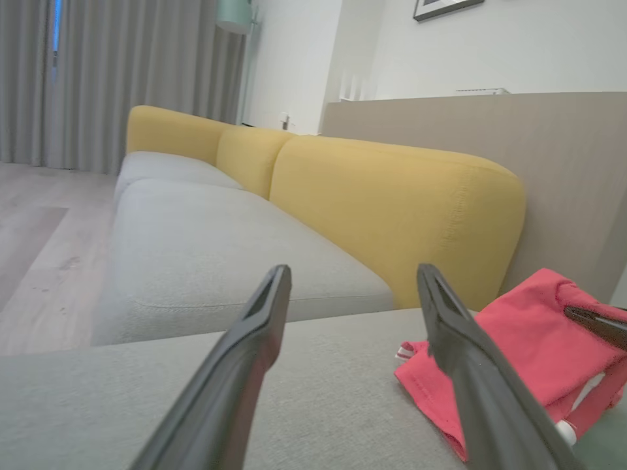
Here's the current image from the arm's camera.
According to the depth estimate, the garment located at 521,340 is 28 cm from the camera.
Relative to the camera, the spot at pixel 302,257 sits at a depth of 72 cm.
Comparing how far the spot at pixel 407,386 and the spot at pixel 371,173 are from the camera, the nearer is the spot at pixel 407,386.
